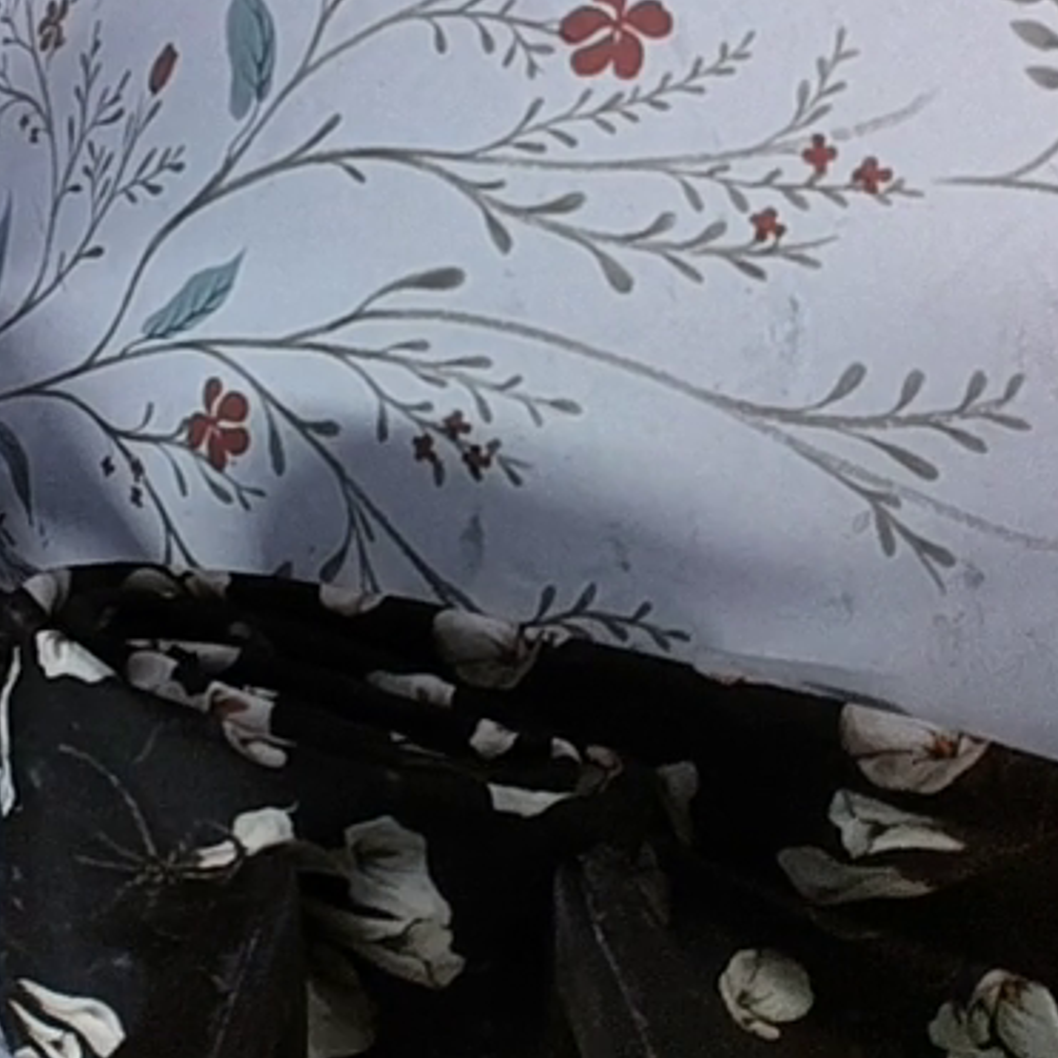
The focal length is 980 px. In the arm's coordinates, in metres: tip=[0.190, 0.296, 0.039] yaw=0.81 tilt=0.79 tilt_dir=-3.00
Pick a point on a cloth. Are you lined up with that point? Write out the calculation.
Cloth: at (326, 834)
Spot straight below the gripper: (428, 891)
Gap right in the picture: about -0.003 m
Gap up in the picture: about 0.011 m
Picture right, in the arm's axes = (cos(yaw), sin(yaw)) = (cos(0.81), sin(0.81)) = (0.689, 0.724)
Picture up, in the arm's axes = (-sin(yaw), cos(yaw)) = (-0.724, 0.689)
Move = gap right * picture right + gap up * picture up = -0.003 * (0.689, 0.724) + 0.011 * (-0.724, 0.689) = (-0.010, 0.005) m
New position = tip + move = (0.190, 0.296) + (-0.010, 0.005) = (0.180, 0.301) m
Distance to move = sqrt((-0.010)^2 + 0.005^2) = 0.011 m
Lined up (within 0.02 m)? 0.011 < 0.02, so yes
